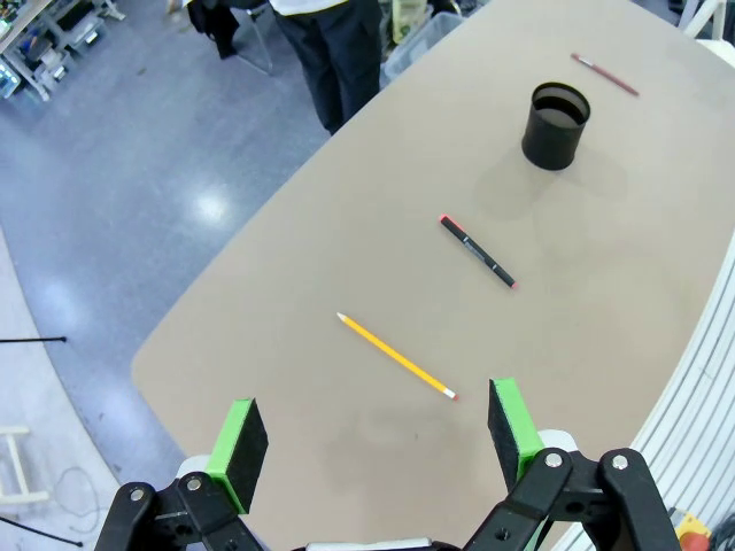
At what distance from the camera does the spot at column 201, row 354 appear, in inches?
21.7
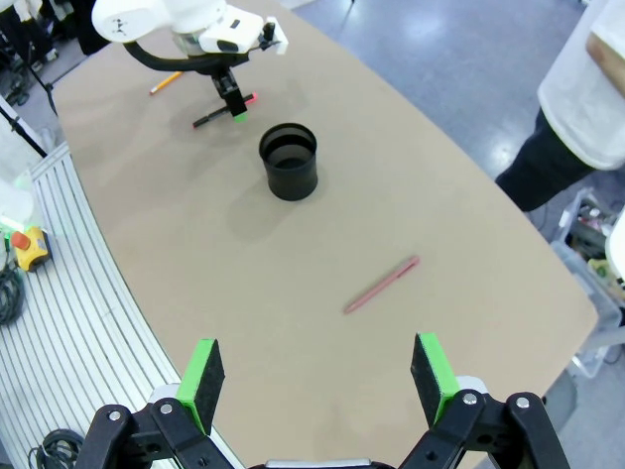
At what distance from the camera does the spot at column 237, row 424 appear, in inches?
18.1
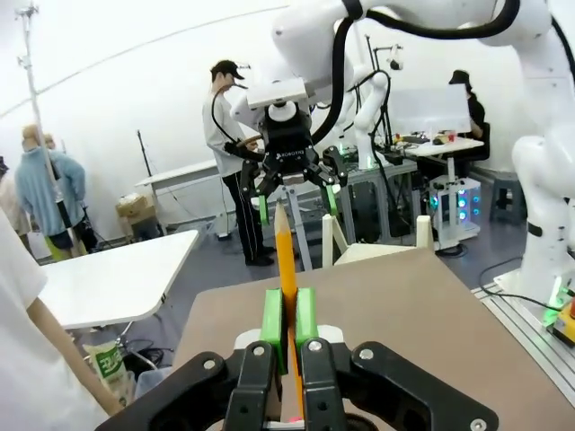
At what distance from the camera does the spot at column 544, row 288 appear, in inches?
23.8
